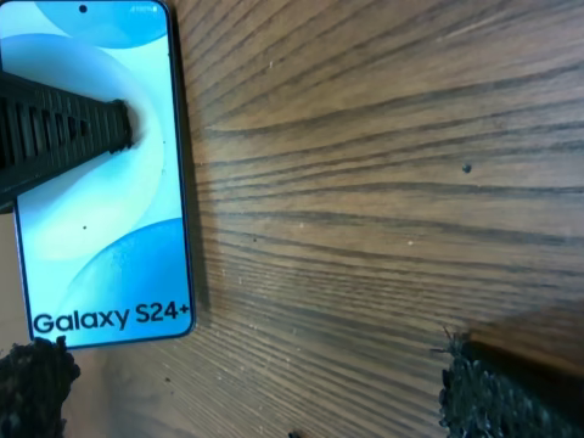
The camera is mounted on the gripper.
1. is the surface at (264,313) further away than 40cm from cam
no
2. How far is the surface at (264,313) from the surface at (24,189), in centimeters? Number only.
11.2
3. What distance is there between the surface at (517,186) and the surface at (153,211), in centimeters? Number only.
14.3
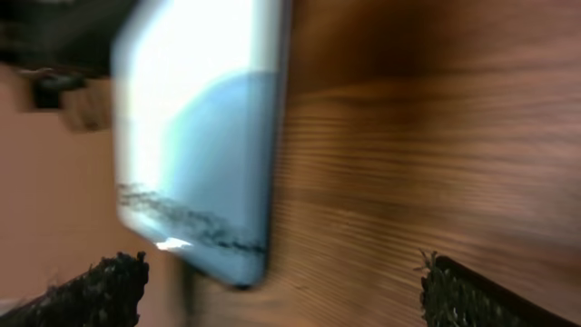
4. is the surface at (33,282) further away than 48cm from cam
yes
5. How far is the surface at (423,269) from the surface at (225,297), in centimeters? Number only.
21.8
6. What distance is there between the surface at (201,123) and the surface at (33,282), in centimeters? Number only.
81.6
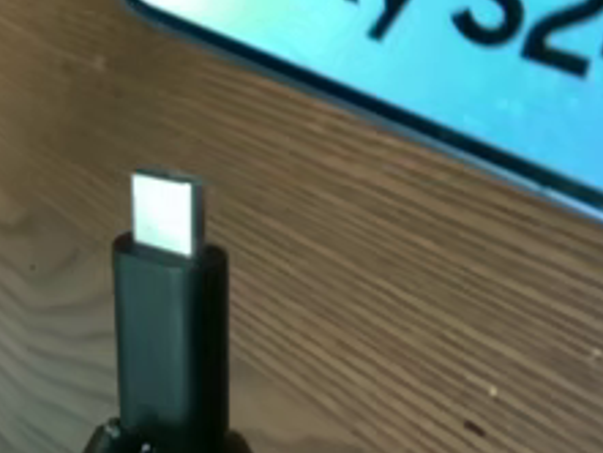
7. is the surface at (214,405) further away than 6cm from cam
yes
8. How far is the surface at (192,331) from the surface at (110,203), in centimeters? Number only.
23.6
9. What distance is there between the surface at (66,287) and the surface at (396,432), in centimeters? Number only.
15.2
